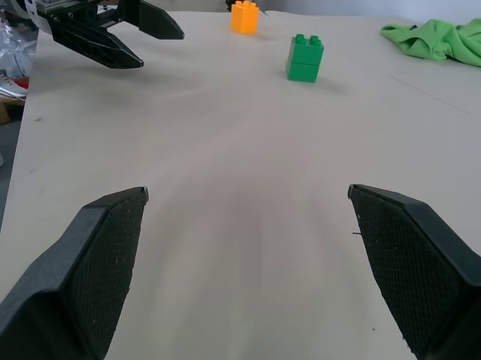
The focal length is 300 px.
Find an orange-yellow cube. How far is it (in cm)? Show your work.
Pixel: (243, 22)
Opposite edges: (232, 17), (258, 18)
Span in pixels = sqrt((258 - 232)^2 + (18 - 17)^2) = 26 px
Real span: about 4.2 cm
Distance from the camera = focal length * real span / span in pixels = 300 * 4.2 / 26 = 48.5 cm
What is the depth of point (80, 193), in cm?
16.3
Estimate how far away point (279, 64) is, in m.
0.367
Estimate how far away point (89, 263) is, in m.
0.061
